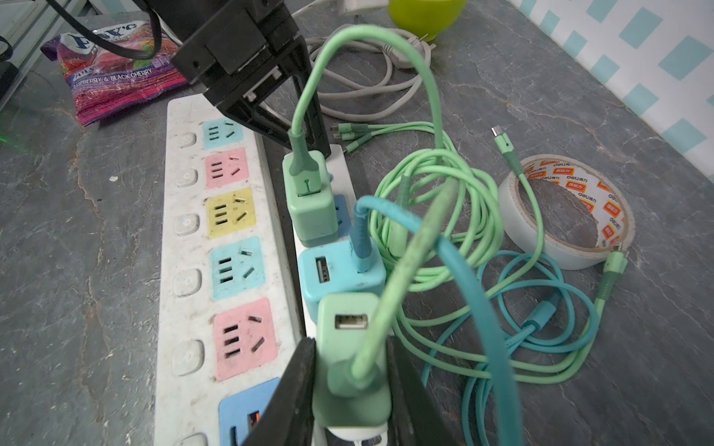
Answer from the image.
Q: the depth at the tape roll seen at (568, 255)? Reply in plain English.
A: The tape roll seen at (568, 255) sits about 18.0cm away.
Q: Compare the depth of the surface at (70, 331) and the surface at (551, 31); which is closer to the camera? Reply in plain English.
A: The surface at (70, 331) is in front.
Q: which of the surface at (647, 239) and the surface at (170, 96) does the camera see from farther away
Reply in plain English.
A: The surface at (170, 96) sits farther back.
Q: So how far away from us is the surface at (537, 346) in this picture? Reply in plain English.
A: The depth is 16.6cm.
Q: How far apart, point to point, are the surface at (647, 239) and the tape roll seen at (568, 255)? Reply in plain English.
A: About 9.6cm apart.
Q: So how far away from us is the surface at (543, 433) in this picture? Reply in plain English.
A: It's roughly 14.9cm from the lens.
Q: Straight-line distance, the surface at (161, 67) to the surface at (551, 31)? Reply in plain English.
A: They're about 56.0cm apart.
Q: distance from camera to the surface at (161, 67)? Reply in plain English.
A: It's about 28.9cm away.
